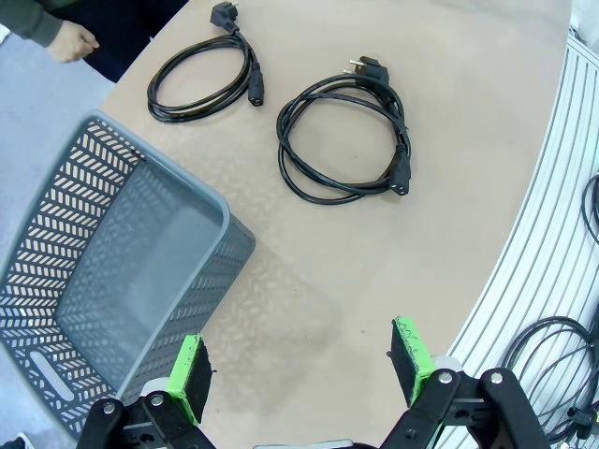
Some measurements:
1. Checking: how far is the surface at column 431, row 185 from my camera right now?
0.37m
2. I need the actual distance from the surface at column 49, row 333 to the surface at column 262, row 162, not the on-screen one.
0.38m
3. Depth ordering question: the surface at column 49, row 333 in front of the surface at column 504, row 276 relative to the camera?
Yes
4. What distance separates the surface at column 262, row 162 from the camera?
0.40m
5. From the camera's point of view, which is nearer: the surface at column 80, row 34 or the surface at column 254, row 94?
The surface at column 254, row 94
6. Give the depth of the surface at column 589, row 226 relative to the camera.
0.45m
